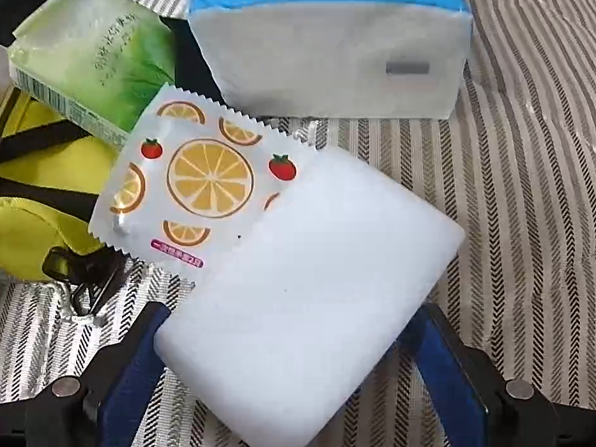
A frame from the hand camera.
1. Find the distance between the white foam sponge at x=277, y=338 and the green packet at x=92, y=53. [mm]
117mm
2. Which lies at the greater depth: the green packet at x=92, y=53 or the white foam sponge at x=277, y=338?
the green packet
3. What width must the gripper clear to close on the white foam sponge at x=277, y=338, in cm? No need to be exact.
5cm
